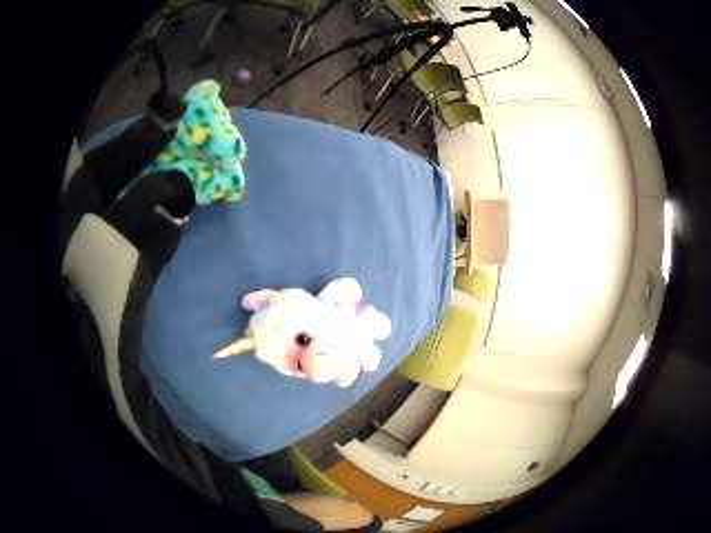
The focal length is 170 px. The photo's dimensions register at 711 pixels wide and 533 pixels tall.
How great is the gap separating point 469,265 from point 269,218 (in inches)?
42.12

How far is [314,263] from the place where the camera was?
0.550ft

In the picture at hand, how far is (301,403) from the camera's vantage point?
17.0cm

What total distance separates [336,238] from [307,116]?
1.000m

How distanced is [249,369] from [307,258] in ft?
0.433

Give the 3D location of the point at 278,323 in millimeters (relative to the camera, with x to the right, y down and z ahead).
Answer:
(-57, 46, 104)

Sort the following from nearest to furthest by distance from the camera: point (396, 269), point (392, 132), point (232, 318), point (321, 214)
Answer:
point (232, 318), point (321, 214), point (396, 269), point (392, 132)

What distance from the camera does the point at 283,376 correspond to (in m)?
0.155

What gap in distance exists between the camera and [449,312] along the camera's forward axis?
2.839 ft

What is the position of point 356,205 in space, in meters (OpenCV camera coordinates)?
(-0.006, -0.063, 0.202)

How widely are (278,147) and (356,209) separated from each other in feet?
0.366

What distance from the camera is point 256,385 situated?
0.131 meters

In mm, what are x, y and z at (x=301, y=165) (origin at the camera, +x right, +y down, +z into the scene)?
(-58, -89, 145)

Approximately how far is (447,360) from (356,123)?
1640mm

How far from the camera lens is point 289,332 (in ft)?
0.344

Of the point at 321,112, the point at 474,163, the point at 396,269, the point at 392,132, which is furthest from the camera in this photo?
the point at 474,163

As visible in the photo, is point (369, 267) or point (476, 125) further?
point (476, 125)

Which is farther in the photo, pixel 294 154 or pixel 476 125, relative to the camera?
pixel 476 125

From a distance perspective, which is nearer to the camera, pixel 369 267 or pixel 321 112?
pixel 369 267

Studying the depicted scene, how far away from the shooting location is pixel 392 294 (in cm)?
27.5

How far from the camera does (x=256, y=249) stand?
126mm

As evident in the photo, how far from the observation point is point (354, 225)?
20.2 cm

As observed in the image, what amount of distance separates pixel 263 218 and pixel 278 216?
14 millimetres
